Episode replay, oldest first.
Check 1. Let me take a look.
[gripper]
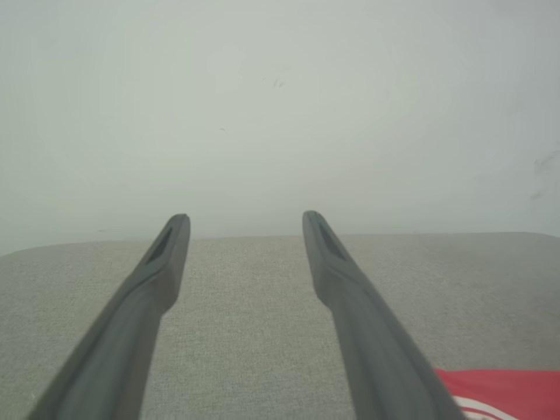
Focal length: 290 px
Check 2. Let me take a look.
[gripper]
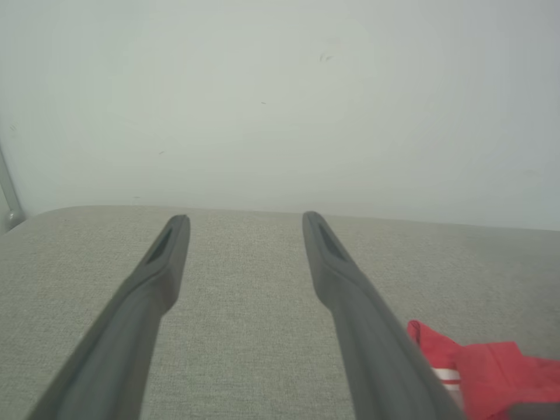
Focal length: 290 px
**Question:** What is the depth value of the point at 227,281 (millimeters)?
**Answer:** 325 mm

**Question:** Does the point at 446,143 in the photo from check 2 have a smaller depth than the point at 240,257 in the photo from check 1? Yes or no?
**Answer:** no

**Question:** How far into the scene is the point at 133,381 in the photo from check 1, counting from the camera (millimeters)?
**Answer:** 59 mm

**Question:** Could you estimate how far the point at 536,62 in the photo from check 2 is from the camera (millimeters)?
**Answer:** 572 mm

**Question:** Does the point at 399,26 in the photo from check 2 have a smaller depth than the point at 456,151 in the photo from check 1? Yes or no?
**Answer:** yes

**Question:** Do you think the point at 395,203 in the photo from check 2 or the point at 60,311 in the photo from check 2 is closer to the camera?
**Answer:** the point at 60,311 in the photo from check 2

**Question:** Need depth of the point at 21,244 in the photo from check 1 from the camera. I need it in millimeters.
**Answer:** 602 mm

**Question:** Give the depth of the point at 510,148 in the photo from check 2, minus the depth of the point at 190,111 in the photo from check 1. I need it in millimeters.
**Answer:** 117 mm

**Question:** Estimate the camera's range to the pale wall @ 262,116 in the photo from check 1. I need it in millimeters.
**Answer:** 570 mm

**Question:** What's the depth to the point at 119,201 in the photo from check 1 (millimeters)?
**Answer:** 594 mm

